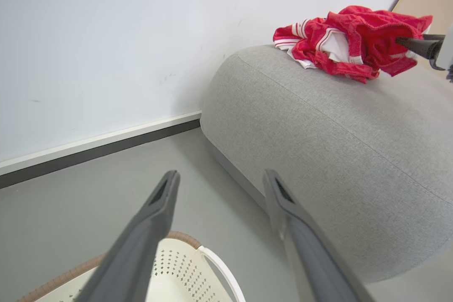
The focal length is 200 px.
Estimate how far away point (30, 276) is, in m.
0.357
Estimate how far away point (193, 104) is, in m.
0.680
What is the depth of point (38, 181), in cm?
48.3
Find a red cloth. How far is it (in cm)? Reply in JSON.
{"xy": [371, 28], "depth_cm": 34.3}
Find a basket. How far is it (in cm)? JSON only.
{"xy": [185, 281], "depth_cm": 38.7}
